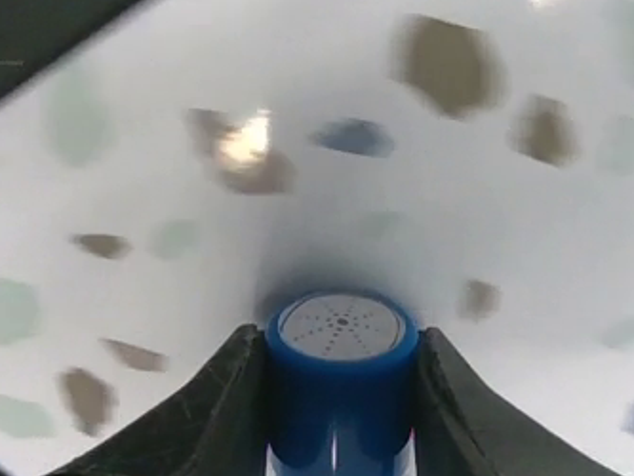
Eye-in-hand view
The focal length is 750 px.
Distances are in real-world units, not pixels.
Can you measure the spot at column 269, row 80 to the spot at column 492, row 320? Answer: 2.5 in
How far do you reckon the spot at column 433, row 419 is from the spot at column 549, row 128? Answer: 2.2 in
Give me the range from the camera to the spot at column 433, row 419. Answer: 4.1 in
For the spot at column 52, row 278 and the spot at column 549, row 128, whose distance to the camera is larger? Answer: The spot at column 52, row 278
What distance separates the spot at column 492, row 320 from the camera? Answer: 5.9 in
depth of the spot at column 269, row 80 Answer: 5.1 in
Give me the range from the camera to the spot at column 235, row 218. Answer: 5.7 in
